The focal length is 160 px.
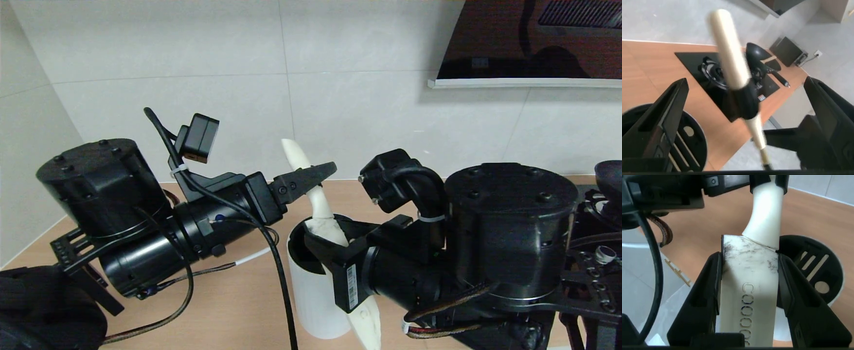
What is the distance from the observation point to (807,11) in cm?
144.0

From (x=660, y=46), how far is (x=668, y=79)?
0.630ft

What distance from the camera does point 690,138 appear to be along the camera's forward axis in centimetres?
25.0

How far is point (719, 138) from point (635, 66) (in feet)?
1.19

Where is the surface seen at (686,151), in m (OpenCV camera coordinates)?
(-0.077, 0.095, 0.233)

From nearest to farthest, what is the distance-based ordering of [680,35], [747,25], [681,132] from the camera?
1. [681,132]
2. [680,35]
3. [747,25]

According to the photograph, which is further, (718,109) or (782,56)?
(782,56)

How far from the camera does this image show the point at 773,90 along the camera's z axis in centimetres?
105.4

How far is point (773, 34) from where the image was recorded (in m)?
1.36

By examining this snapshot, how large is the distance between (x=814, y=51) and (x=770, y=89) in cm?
92.2

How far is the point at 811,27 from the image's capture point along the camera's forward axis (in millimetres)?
1631

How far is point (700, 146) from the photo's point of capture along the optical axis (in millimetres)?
251

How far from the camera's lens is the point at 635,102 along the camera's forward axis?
418 millimetres

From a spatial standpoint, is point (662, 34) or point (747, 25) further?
point (747, 25)

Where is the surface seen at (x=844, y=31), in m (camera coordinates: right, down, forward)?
(0.996, -0.518, 1.488)

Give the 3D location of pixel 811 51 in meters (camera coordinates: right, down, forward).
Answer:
(0.765, -0.371, 1.657)

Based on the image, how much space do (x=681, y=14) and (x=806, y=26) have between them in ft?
4.71

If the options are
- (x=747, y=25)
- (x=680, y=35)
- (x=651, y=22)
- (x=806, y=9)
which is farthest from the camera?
(x=806, y=9)

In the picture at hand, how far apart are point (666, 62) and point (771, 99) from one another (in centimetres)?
61.9

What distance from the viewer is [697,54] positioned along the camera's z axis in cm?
75.4

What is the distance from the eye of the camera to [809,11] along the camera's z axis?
146.4 cm

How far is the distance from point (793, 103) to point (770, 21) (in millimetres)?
1091

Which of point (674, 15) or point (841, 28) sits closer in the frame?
point (674, 15)
